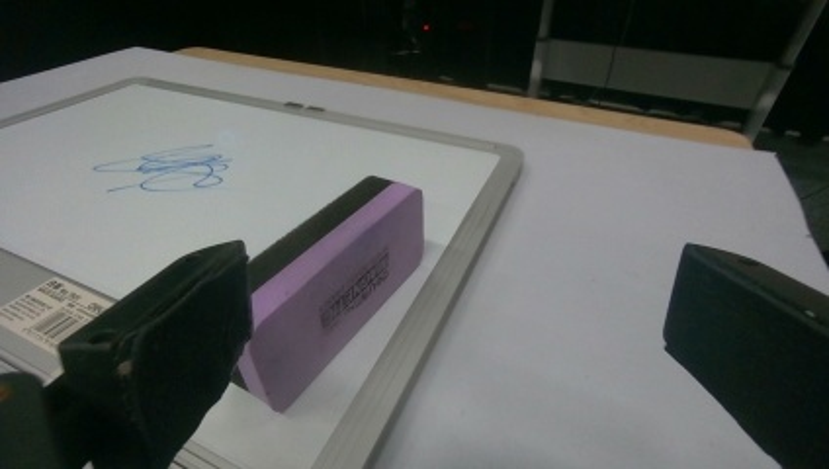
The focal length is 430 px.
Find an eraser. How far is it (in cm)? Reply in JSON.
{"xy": [327, 276], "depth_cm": 16.4}
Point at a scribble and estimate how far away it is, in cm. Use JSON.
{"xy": [184, 169], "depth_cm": 32.1}
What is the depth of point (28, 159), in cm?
33.3
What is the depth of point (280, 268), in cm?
16.0
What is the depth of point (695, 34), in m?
1.40
